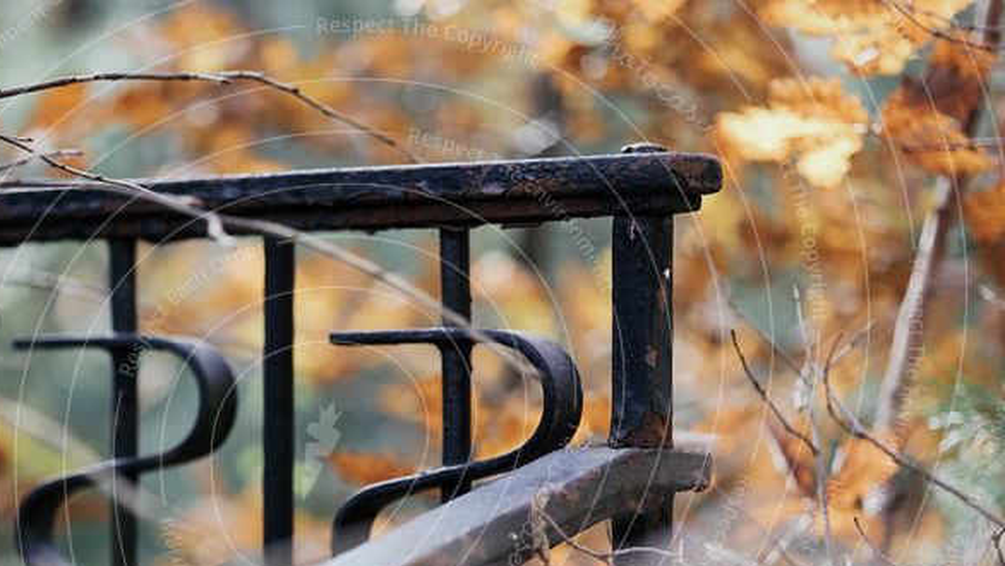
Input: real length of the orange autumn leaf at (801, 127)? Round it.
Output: close to 10 cm
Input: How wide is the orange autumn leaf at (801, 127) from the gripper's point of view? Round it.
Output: I'd say 7 cm.
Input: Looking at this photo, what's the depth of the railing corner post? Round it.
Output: Its depth is about 113 cm.
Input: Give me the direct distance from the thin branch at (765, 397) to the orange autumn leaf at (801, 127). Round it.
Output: Approximately 23 cm.
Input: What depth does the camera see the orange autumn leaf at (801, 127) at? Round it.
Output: It's 130 cm away.
